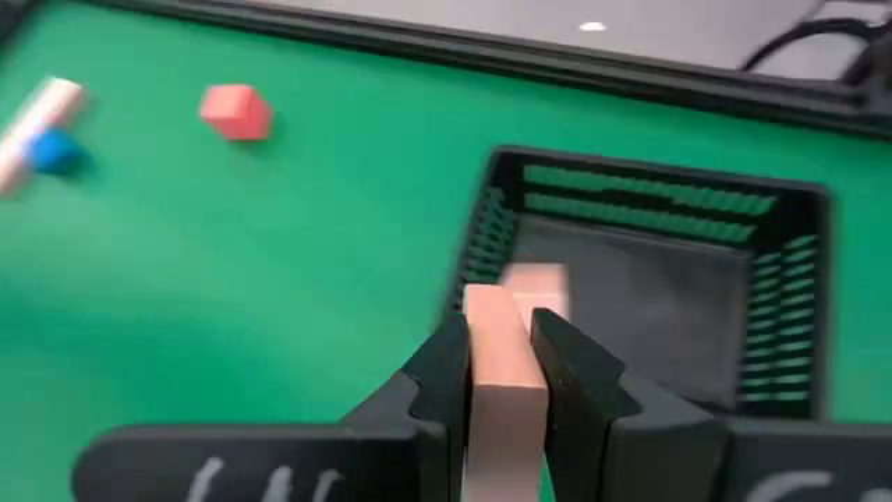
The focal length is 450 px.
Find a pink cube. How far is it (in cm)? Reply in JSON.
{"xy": [237, 112], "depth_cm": 32.6}
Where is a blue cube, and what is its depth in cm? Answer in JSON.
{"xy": [53, 148], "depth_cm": 37.3}
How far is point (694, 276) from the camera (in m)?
0.238
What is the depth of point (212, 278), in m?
0.313
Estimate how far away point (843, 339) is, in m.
0.214
